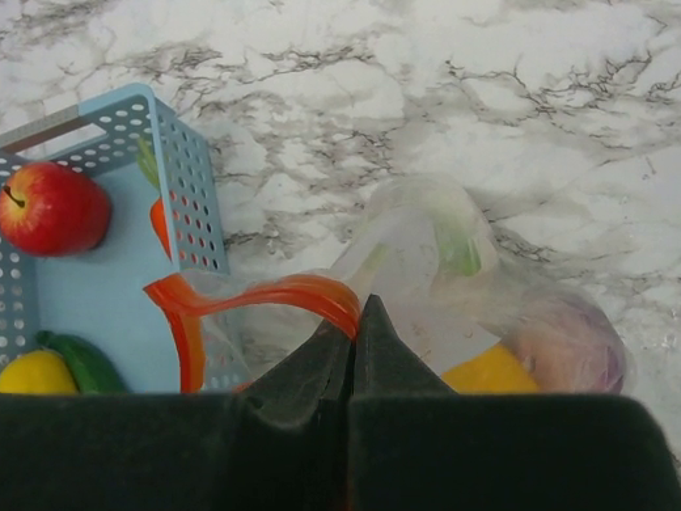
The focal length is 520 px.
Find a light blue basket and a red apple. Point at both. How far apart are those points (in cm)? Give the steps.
Light blue basket: pixel (88, 295), depth: about 45.2 cm
Red apple: pixel (54, 212), depth: about 39.7 cm
Difference across the image: about 7.1 cm
Depth difference = 45.2 - 39.7 = 5.5 cm
Total distance = sqrt(difference across the image^2 + depth difference^2) = sqrt(7.1^2 + 5.5^2) = 9.0 cm
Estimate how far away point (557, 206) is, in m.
0.369
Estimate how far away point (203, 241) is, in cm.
39.0
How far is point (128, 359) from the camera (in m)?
0.431
